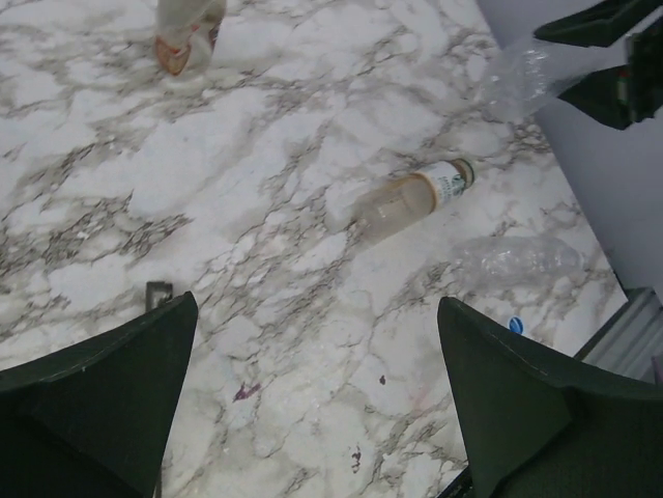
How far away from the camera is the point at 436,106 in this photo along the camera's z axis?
55.7 cm

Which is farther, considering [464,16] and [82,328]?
[464,16]

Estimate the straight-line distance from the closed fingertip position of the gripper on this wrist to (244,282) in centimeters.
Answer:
26.1

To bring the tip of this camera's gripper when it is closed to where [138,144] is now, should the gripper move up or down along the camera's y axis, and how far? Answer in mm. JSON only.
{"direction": "up", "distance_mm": 122}

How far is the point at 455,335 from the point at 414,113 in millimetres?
464

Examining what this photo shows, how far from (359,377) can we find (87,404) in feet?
1.201

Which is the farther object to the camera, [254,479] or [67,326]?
[254,479]

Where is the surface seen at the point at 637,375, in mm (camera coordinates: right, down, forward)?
(467, 186, 619)

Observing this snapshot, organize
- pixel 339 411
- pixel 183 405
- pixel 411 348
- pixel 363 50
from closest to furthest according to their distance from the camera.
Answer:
1. pixel 183 405
2. pixel 339 411
3. pixel 411 348
4. pixel 363 50

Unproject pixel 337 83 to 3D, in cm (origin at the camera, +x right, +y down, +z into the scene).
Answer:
(0.3, -20.7, 49.3)

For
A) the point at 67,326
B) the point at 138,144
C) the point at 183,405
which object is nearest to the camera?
the point at 67,326

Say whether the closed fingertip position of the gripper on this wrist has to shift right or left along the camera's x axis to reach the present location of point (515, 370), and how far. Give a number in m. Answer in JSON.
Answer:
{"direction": "right", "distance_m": 0.046}

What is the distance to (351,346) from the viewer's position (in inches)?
16.95

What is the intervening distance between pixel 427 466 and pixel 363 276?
0.714 feet

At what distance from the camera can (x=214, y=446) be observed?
35.6 centimetres

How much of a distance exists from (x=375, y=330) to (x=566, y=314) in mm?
319

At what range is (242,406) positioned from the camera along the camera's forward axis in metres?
0.373

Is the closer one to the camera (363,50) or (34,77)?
(34,77)

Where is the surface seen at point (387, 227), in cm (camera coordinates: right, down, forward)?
(6.1, -3.0, 46.7)

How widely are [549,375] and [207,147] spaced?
0.393 m

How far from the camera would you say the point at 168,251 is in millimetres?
373

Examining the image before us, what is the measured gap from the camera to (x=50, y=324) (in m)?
0.324

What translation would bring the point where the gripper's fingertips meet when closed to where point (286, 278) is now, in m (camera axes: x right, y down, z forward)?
(-0.043, 0.006, 0.266)

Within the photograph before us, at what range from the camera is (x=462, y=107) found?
578mm

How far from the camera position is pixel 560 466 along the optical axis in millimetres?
71

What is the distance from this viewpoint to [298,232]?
43.2 cm

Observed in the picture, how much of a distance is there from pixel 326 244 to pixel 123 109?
237mm
